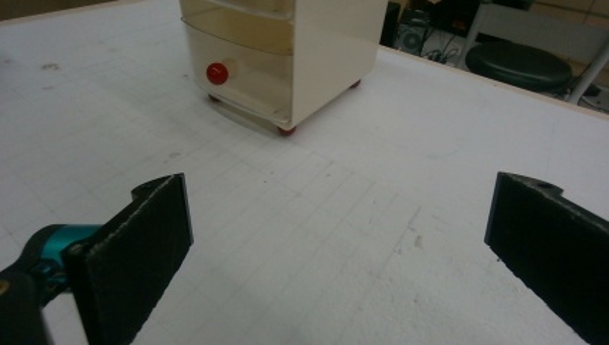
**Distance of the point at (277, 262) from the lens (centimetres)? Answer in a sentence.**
Looking through the camera, the point at (277, 262) is about 18.8 cm away.

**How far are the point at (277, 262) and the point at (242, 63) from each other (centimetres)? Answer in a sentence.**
The estimated distance from the point at (242, 63) to the point at (277, 262) is 15.4 cm.

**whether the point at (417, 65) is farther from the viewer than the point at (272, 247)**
Yes

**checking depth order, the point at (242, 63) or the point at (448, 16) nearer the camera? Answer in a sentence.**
Of the point at (242, 63) and the point at (448, 16), the shallower in depth is the point at (242, 63).

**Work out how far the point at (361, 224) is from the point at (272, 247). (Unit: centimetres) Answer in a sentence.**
In the real scene, the point at (361, 224) and the point at (272, 247) are separated by 6.3 cm, point to point.

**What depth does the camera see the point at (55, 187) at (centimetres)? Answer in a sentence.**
The point at (55, 187) is at a depth of 22.0 cm.

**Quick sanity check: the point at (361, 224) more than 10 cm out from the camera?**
Yes

